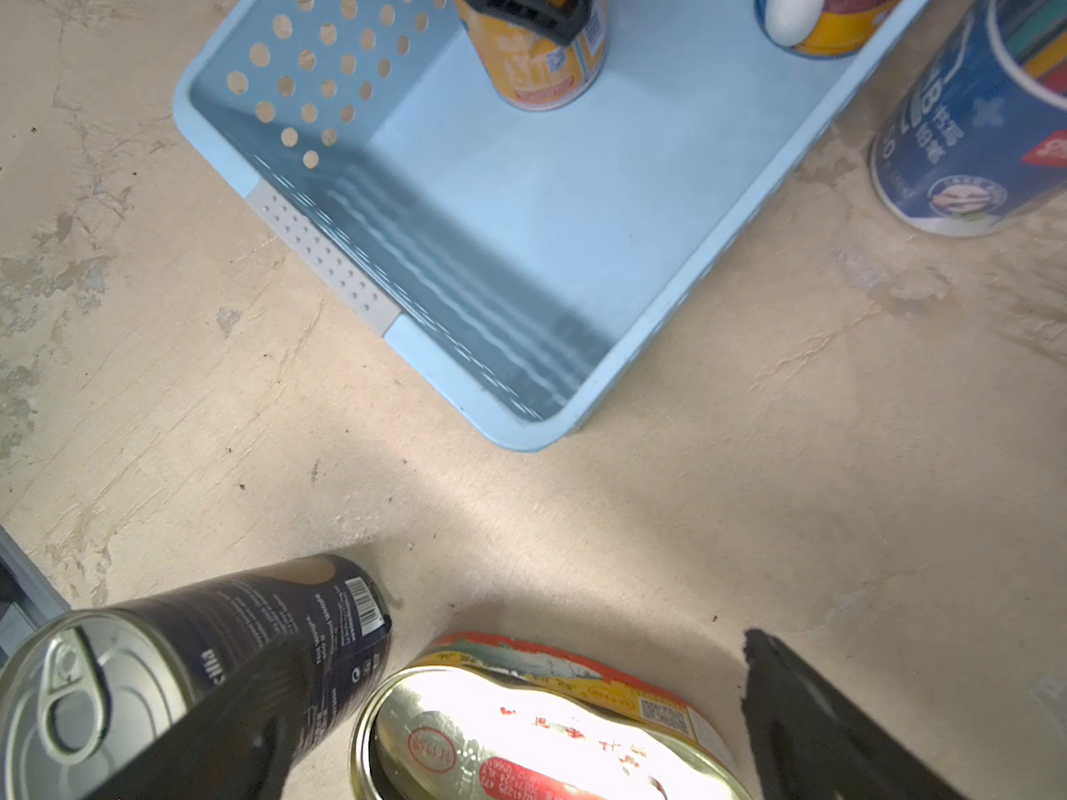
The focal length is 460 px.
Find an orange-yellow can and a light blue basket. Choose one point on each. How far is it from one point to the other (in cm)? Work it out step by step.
Orange-yellow can: at (542, 72), depth ≈ 23.0 cm
Light blue basket: at (515, 240), depth ≈ 24.1 cm
Gap in the image plane ≈ 7.6 cm
Depth gap = 24.1 − 23.0 = 1.1 cm
Total distance = √(gap in the image plane² + depth gap²) = √(7.6² + 1.1²) = 7.7 cm
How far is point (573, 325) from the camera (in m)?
0.23
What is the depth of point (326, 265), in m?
0.16
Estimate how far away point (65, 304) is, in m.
0.30
